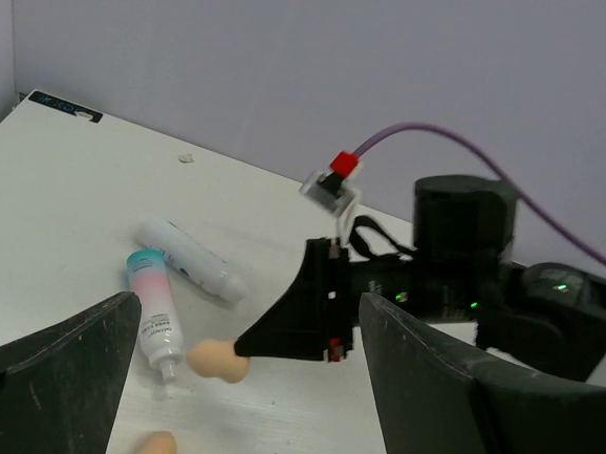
A shout from the camera bounces off each object. Which of the tan egg-shaped sponge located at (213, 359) or the white tube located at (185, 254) sends its echo back quicker?
the tan egg-shaped sponge

To slide the white tube toward the centre of the photo, which side of it should I push, left or right?
left

Printing this photo line by line beginning at the top, would the tan egg-shaped sponge start printing later than the white tube?
yes

Which way should the white tube be pushed to move it toward the middle of the photo, left or right?
right

